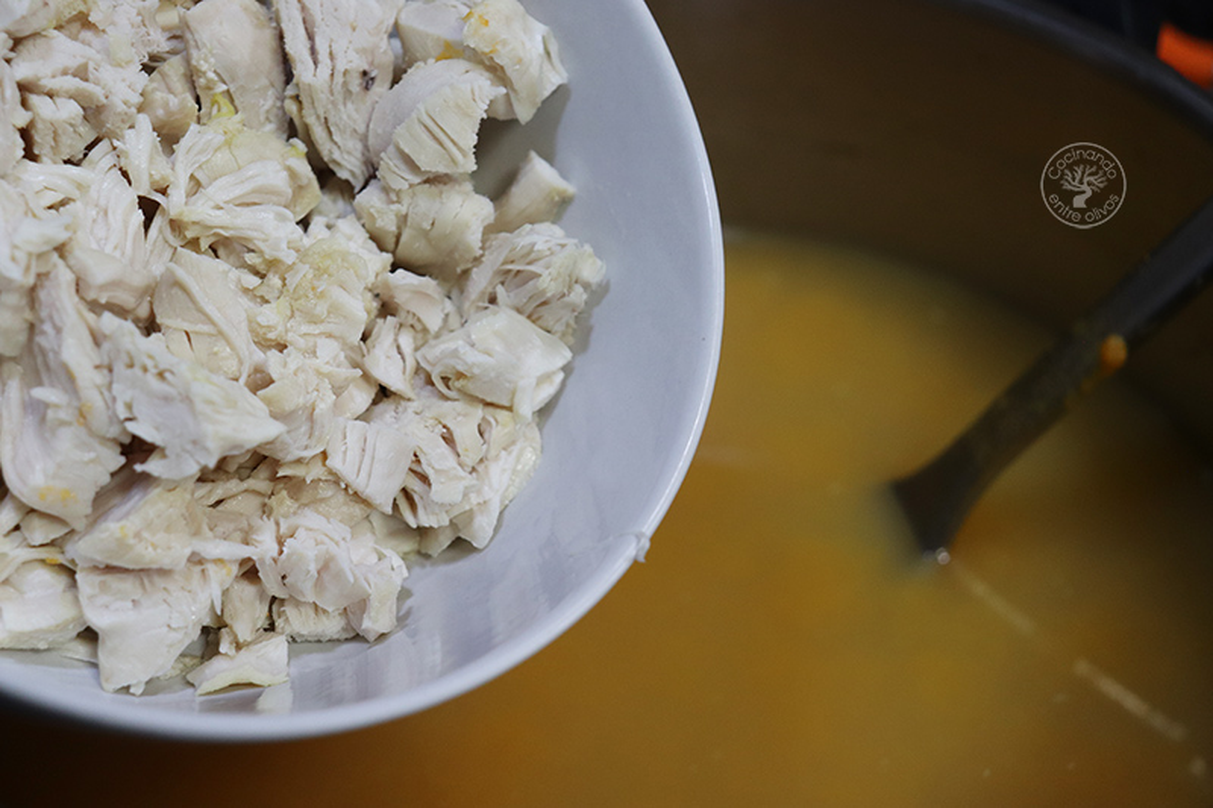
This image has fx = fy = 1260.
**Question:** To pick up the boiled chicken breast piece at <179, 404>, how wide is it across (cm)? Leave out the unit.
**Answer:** 2.2

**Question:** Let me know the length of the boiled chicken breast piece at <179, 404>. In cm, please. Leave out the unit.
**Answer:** 3.5

